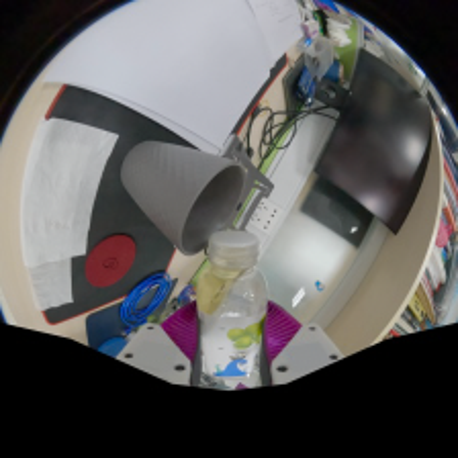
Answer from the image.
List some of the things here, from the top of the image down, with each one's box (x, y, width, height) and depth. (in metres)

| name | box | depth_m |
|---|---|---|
| black desk mat | [43, 55, 243, 270] | 0.164 |
| white paper sheet | [86, 88, 137, 67] | 0.234 |
| black cable | [258, 106, 79, 62] | 0.439 |
| gray cup | [121, 141, 124, 115] | 0.101 |
| white power strip | [249, 198, 35, 37] | 0.493 |
| red round coaster | [86, 235, 49, 53] | 0.190 |
| blue coiled cable | [121, 272, 51, 63] | 0.300 |

